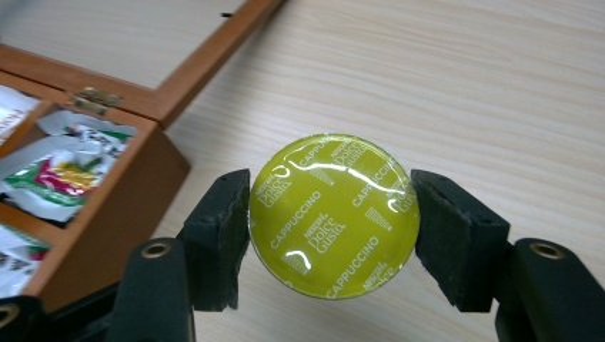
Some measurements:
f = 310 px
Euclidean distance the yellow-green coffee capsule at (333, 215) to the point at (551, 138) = 198mm.
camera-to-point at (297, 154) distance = 88mm.
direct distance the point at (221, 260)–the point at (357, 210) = 35mm.
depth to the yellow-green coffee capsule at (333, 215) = 80mm.
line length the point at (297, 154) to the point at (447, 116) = 163mm.
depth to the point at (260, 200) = 85mm.
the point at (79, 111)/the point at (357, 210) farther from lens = The point at (79, 111).
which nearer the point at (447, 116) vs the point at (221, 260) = The point at (221, 260).
